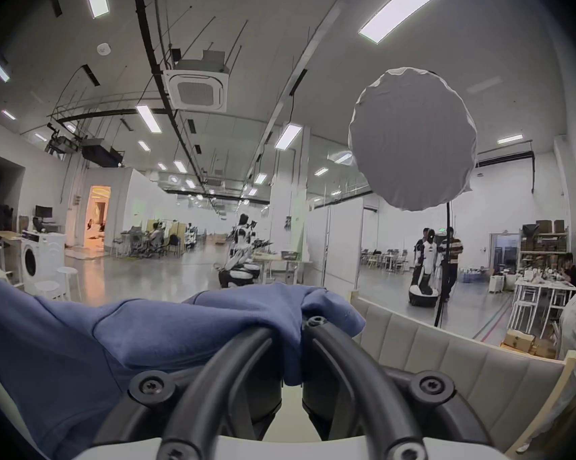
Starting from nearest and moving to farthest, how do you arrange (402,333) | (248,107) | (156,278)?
1. (402,333)
2. (156,278)
3. (248,107)

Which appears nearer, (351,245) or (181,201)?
(351,245)

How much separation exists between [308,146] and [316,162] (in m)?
1.872

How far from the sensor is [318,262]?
3748 millimetres

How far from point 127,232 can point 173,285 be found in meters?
3.795

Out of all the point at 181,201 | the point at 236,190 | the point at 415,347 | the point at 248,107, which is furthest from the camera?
the point at 236,190

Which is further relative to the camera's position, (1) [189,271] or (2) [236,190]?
(2) [236,190]

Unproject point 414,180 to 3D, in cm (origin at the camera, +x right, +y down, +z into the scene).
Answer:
(72.1, -28.3, 91.4)

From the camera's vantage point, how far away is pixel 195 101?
2.615 meters

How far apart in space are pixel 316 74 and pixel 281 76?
943mm

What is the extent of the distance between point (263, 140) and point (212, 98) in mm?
3552

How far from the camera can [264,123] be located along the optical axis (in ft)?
21.216

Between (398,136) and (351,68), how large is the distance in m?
4.310

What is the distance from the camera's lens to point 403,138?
0.870 metres

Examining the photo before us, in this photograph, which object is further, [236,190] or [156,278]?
[236,190]

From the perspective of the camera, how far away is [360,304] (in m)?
0.967

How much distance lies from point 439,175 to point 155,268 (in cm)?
591.9

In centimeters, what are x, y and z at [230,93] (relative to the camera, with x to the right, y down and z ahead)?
(-179.5, -420.9, 479.7)

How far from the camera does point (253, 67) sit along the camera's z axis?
12.268 ft

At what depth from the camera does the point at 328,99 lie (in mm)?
4772

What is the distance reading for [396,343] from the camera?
654mm

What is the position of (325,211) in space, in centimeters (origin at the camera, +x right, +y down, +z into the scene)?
(72.6, -36.0, 370.1)

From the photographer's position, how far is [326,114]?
558.6 centimetres
